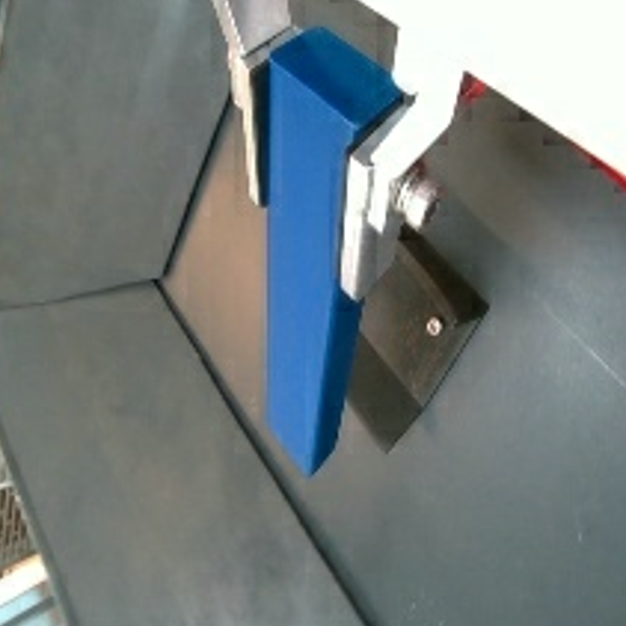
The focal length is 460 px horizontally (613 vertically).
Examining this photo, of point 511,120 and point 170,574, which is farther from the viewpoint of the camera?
point 170,574

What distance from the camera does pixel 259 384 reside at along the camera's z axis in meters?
0.464

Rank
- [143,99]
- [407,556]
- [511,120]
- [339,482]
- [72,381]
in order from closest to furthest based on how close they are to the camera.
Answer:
[511,120]
[407,556]
[339,482]
[143,99]
[72,381]

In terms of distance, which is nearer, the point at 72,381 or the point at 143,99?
the point at 143,99

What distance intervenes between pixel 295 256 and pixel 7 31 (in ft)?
1.424

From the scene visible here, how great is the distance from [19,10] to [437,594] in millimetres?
535

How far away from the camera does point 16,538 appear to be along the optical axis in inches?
42.62

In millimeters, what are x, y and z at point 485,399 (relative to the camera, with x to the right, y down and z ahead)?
(126, 47, 343)

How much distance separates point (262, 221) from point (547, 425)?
10.87 inches

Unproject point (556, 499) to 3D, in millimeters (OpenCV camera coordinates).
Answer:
(166, 96, 320)

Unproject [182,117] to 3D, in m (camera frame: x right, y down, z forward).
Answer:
(-0.131, -0.148, 0.460)

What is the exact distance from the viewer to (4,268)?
0.519m

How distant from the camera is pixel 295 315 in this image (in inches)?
6.61

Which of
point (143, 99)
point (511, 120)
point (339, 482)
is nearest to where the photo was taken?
point (511, 120)

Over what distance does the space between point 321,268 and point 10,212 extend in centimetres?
48.9

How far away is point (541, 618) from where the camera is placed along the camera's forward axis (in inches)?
13.01

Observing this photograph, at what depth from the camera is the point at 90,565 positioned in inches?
16.84

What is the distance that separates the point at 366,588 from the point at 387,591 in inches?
0.80

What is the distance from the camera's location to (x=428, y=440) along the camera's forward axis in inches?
14.53

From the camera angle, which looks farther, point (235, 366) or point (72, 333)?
point (72, 333)

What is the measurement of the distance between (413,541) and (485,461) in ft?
0.268

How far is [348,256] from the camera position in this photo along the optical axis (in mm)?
128

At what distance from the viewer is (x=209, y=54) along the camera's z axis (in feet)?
1.436
